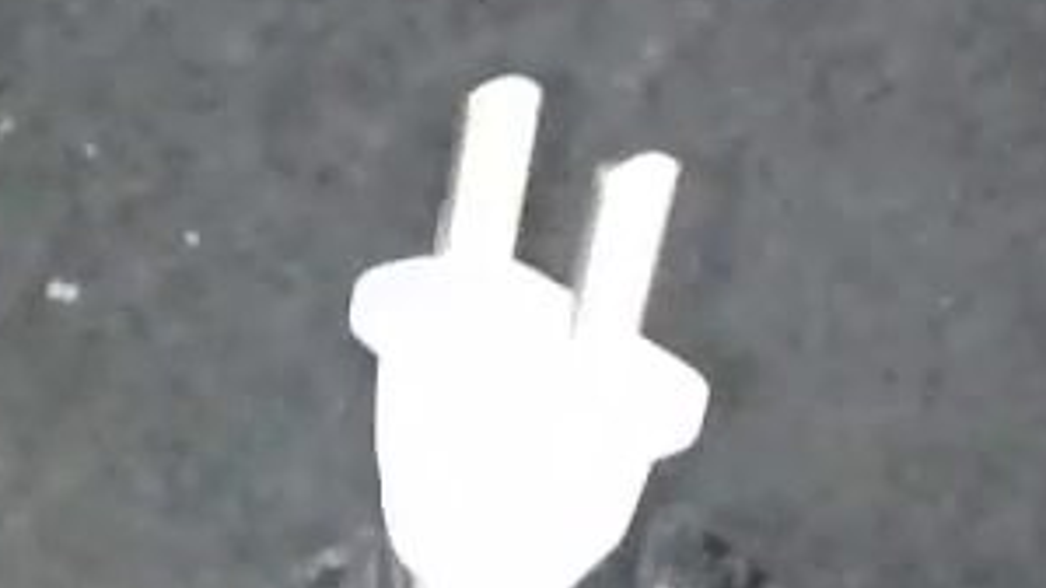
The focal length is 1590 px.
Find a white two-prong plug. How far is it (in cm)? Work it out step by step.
Pixel: (509, 418)
Opposite edges: (374, 448), (704, 403)
Apparent size = sqrt((704 - 374)**2 + (448 - 403)**2) = 333 px
Physical size ~ 2.4 cm
Depth = focal length * physical size / apparent size = 1590 * 2.4 / 333 = 11.5 cm
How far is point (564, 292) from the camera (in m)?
0.12
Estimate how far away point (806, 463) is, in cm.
12.4
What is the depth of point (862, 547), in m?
0.13
